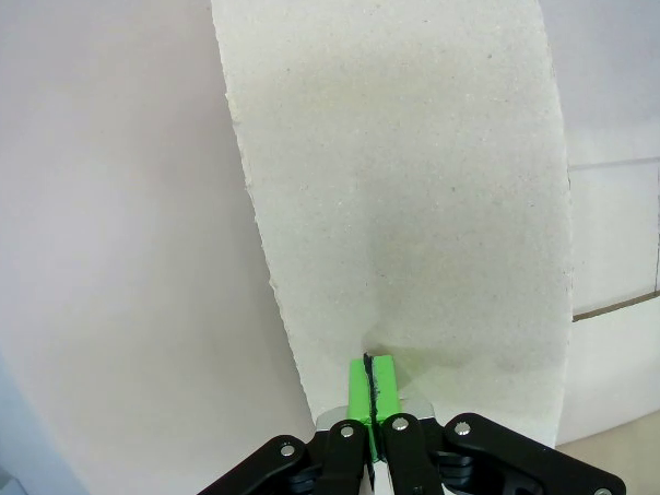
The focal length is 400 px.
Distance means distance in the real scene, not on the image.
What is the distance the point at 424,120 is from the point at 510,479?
0.101m

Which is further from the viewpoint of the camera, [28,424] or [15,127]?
[28,424]

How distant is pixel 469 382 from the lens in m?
0.137

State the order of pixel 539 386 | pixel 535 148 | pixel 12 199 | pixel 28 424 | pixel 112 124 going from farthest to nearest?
1. pixel 28 424
2. pixel 12 199
3. pixel 112 124
4. pixel 539 386
5. pixel 535 148

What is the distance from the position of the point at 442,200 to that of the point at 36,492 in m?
0.739

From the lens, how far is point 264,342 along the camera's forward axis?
256 mm

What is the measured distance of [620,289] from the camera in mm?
210

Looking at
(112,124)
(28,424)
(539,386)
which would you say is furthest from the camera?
(28,424)

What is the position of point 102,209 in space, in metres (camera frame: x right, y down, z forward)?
(-0.158, -0.027, 0.243)

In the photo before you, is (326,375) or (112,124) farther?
(112,124)

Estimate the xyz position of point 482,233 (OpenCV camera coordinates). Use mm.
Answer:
(48, -5, 119)

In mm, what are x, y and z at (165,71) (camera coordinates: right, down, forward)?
(-99, -106, 208)

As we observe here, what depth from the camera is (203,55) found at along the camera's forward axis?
0.667 feet

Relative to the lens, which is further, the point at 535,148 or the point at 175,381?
the point at 175,381

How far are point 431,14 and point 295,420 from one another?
0.881ft

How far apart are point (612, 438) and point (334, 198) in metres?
0.307

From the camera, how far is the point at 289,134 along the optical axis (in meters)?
0.124

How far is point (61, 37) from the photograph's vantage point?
207 mm

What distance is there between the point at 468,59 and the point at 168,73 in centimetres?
17.9

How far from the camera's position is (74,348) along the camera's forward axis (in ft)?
0.950

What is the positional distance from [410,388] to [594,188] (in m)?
0.163

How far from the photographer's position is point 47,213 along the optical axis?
0.824 feet

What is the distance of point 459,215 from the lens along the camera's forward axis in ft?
0.392
